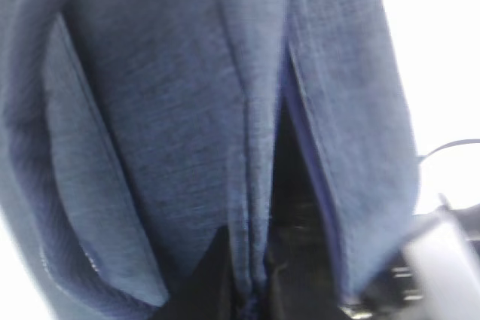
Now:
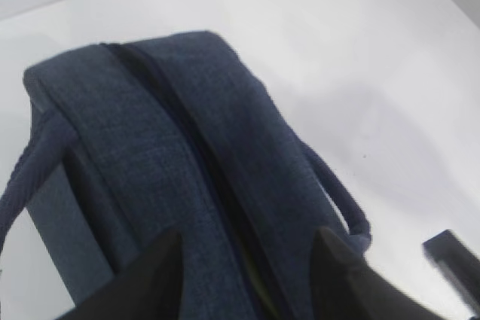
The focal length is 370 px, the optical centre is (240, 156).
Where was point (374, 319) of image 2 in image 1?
on the gripper
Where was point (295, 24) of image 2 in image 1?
out of view
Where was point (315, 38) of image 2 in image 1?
out of view
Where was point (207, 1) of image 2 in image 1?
out of view
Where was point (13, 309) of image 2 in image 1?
out of view
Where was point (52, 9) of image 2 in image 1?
out of view
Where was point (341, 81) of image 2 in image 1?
out of view
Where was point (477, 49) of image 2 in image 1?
out of view
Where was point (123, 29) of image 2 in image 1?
out of view
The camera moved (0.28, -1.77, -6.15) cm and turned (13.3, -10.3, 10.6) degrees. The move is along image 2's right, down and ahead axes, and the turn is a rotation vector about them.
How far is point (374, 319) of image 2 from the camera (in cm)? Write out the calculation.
In image 1: it moves with the camera, so can't triangulate
Depth ≈ 7.1 cm
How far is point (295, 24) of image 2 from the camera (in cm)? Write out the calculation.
In image 1: out of view, so can't triangulate
Depth ≈ 49.2 cm
